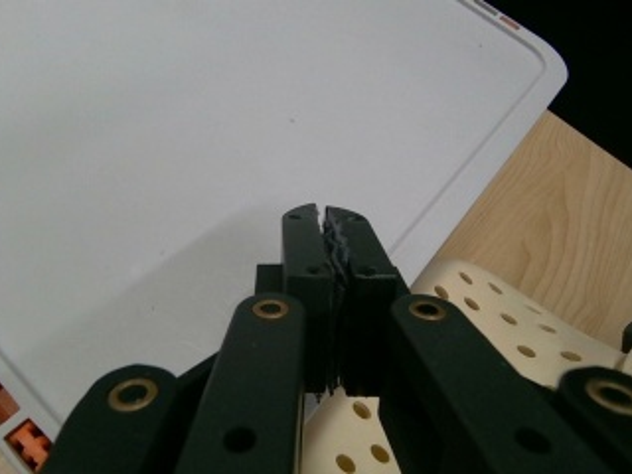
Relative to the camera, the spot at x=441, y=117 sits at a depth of 15.5 centimeters.
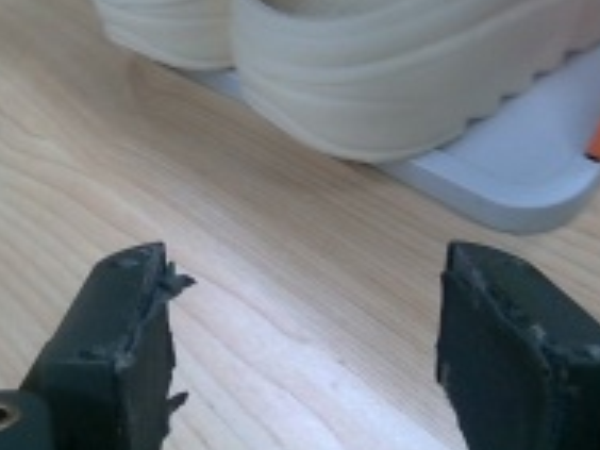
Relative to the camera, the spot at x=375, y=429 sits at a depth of 19.3 centimeters.
